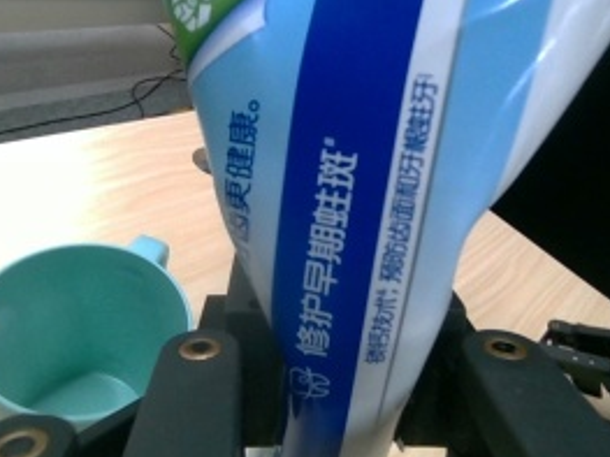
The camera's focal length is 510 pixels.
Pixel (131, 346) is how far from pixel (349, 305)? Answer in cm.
I'd say 22.1 centimetres.
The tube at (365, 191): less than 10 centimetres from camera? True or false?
true
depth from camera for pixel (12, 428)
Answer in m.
0.058 metres from the camera.
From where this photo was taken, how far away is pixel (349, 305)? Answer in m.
Depth: 0.067 metres.
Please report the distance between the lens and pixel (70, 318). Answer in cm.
It's 24.4 centimetres away.
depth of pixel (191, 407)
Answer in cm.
Roughly 6.0 centimetres.
